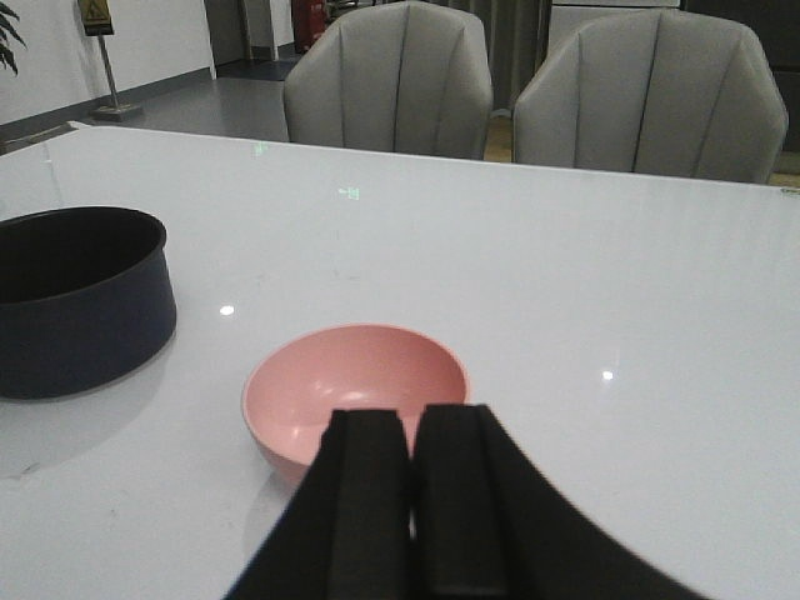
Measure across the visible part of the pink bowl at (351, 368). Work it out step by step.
True size ≈ 13.3 cm
Edges: (248, 424), (457, 361)
Apparent size = sqrt((457 - 248)^2 + (424 - 361)^2) = 218 px
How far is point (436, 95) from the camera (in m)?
1.36
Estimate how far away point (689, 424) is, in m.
0.42
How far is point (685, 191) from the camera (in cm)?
79.6
